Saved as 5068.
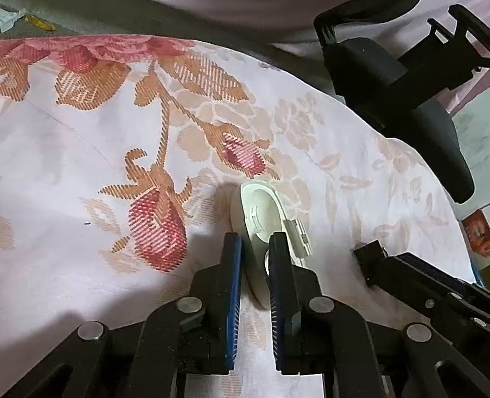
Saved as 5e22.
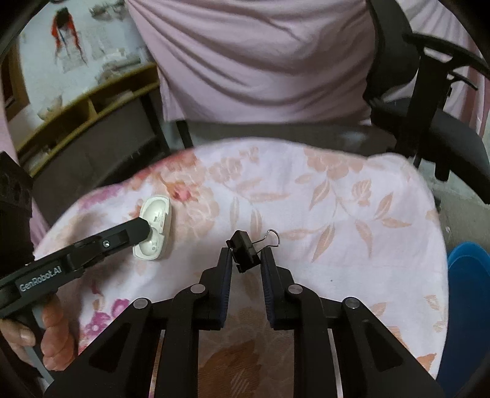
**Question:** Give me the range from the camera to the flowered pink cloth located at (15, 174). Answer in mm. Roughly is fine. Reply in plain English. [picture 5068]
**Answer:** The camera is 87 millimetres from the flowered pink cloth located at (15, 174).

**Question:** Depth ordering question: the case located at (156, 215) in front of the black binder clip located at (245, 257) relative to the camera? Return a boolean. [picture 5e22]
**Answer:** False

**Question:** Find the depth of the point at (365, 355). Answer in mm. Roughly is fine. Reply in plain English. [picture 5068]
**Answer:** I'd say 62 millimetres.

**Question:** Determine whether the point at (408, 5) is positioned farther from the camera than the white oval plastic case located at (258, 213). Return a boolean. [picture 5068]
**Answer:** True

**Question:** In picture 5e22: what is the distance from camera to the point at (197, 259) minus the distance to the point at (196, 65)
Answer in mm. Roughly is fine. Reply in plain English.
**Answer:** Something like -601 millimetres.

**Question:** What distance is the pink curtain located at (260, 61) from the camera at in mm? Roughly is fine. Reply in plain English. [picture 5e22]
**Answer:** It's about 652 millimetres away.

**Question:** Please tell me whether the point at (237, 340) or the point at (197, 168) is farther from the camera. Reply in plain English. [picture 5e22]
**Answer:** Looks like the point at (197, 168).

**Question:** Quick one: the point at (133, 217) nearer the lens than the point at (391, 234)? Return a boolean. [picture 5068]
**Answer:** True

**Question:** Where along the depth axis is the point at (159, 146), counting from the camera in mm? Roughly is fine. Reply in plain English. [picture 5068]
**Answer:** It's roughly 130 millimetres from the lens.

